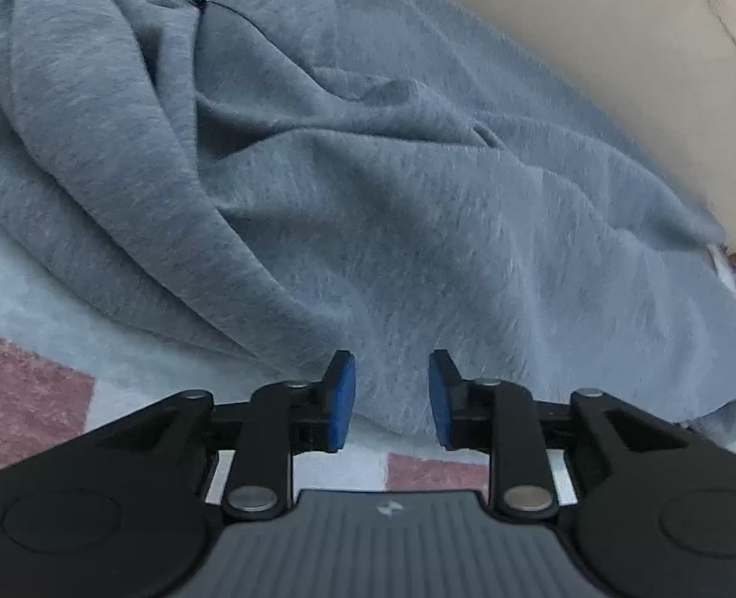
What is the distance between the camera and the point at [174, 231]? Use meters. approx. 0.154 meters
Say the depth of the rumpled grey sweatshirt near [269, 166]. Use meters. approx. 0.182 meters
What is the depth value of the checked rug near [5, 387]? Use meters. approx. 0.141 meters
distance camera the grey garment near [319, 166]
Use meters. approx. 0.184 meters
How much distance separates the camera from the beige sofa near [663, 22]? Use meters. approx. 0.380 meters
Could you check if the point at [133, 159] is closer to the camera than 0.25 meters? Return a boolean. true
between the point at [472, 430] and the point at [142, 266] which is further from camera the point at [142, 266]
